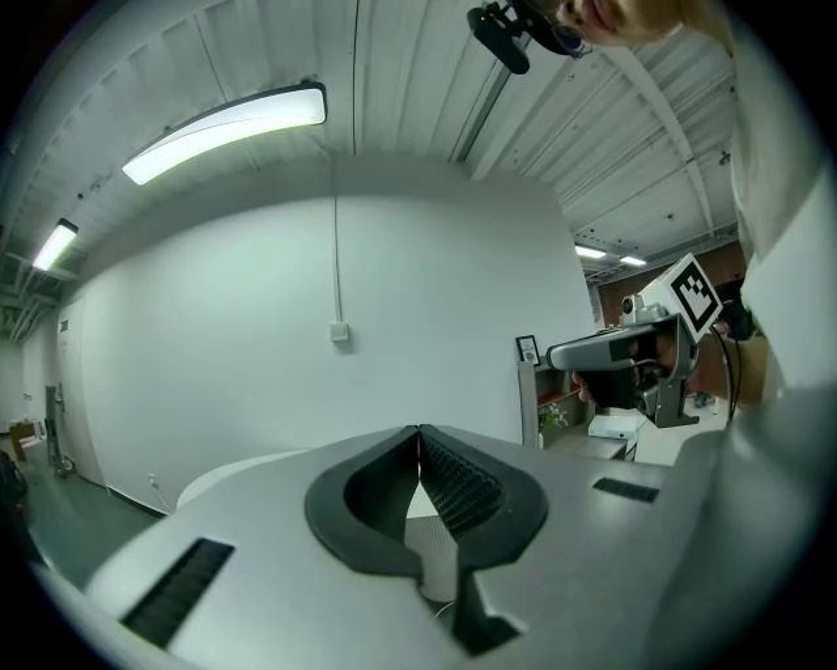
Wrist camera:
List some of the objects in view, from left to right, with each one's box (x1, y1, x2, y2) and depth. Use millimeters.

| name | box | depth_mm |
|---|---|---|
| white wall socket box | [330, 322, 350, 343] | 910 |
| framed picture | [517, 335, 540, 365] | 1157 |
| gray shelf cabinet | [518, 359, 594, 449] | 1150 |

